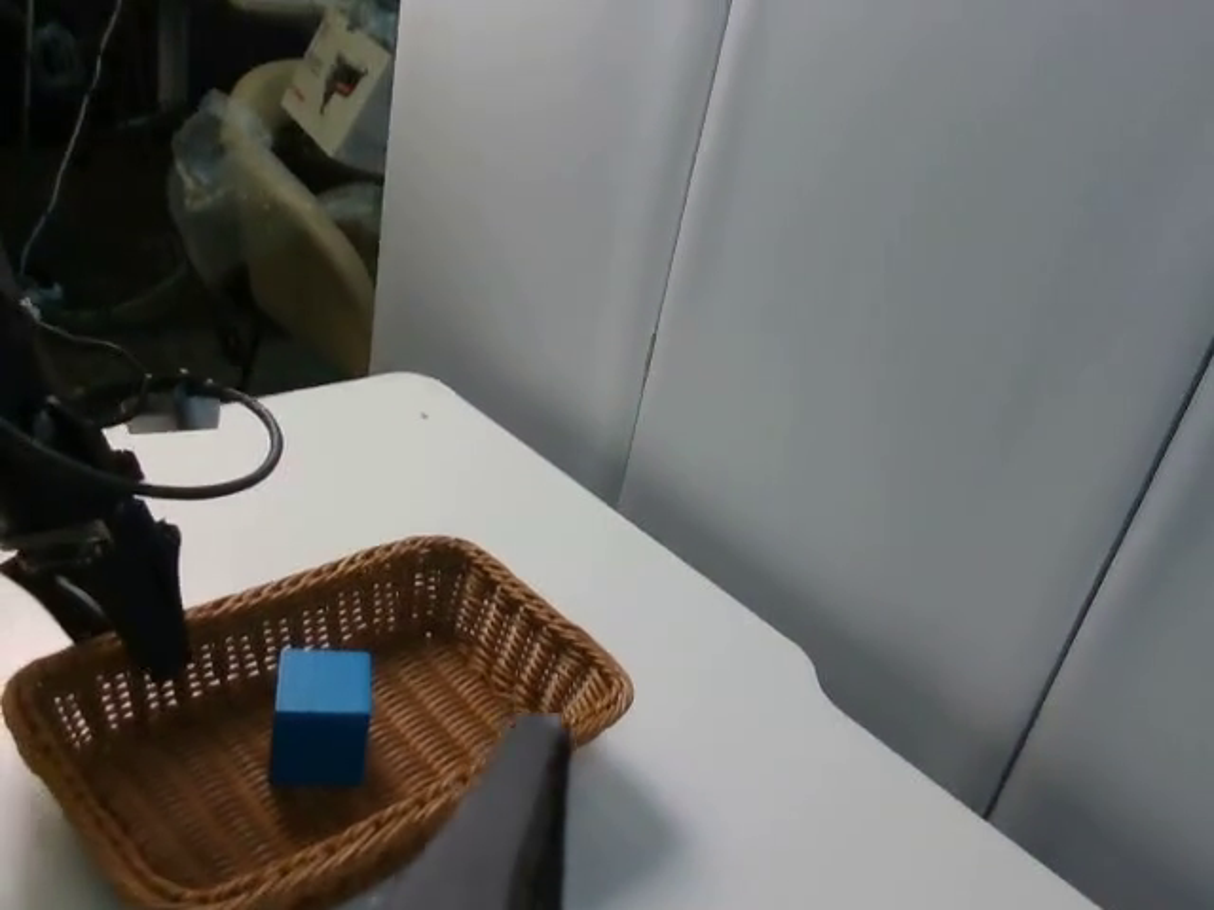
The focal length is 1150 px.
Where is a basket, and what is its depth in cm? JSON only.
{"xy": [571, 668], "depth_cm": 70.6}
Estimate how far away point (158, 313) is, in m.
2.759
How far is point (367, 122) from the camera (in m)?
2.283
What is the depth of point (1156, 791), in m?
0.724
